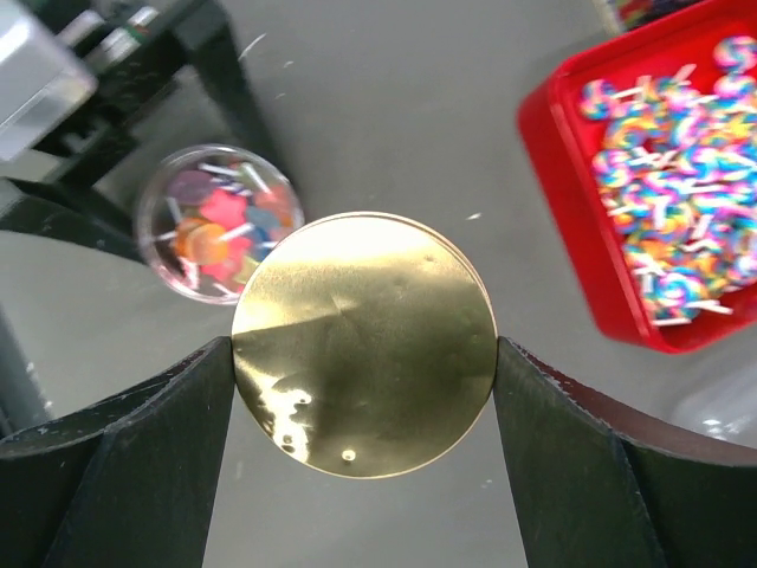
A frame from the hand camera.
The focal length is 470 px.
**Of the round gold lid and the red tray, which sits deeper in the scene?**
the red tray

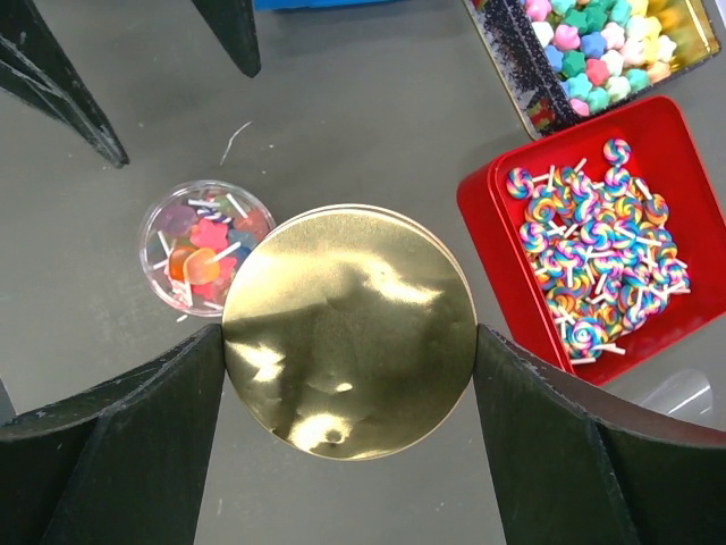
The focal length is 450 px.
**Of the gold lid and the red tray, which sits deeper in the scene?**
the red tray

